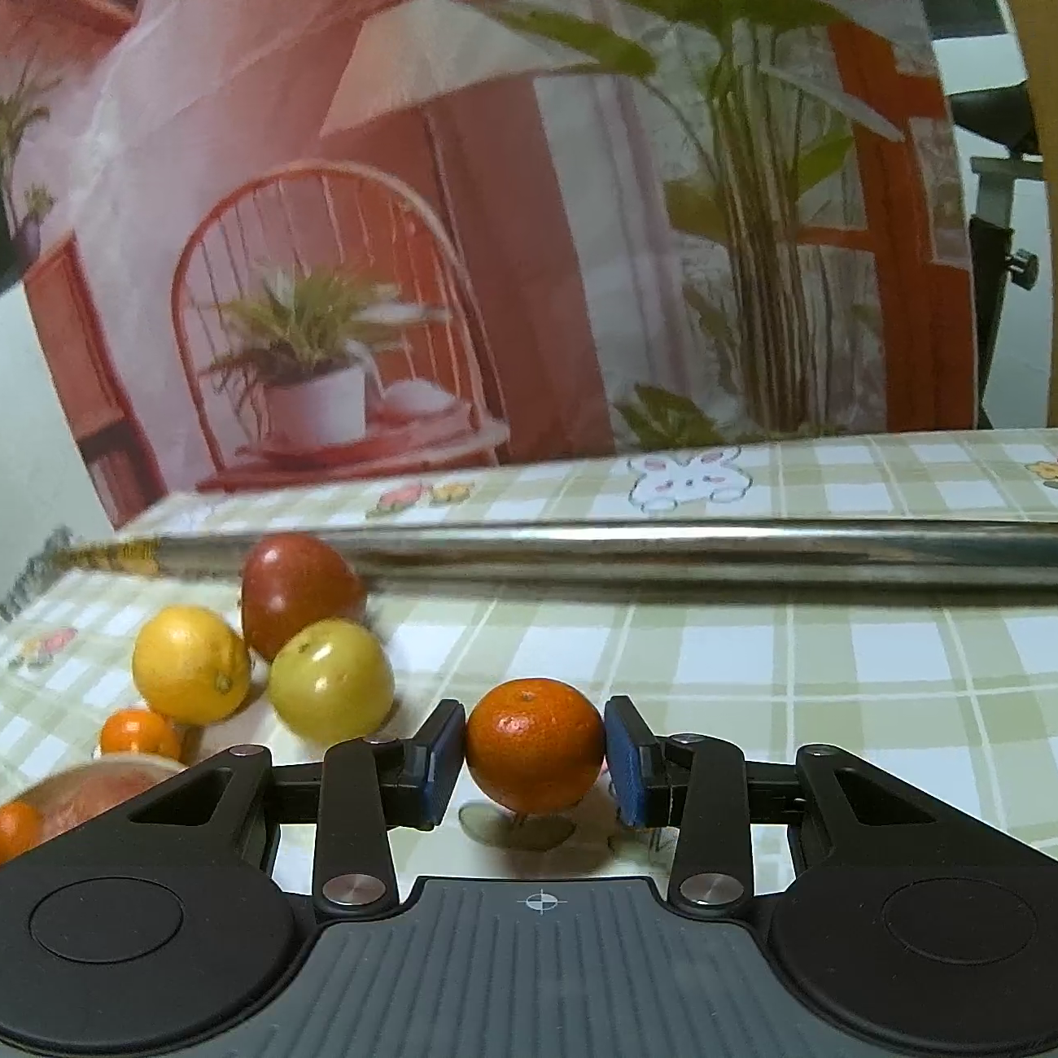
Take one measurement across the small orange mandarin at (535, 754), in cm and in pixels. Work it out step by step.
Actual span: about 3.3 cm
Edges: (535, 678), (535, 816)
Span in the image = 816 - 678 = 138 px
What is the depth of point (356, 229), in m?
0.54
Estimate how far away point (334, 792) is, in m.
0.08
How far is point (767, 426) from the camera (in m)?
0.56
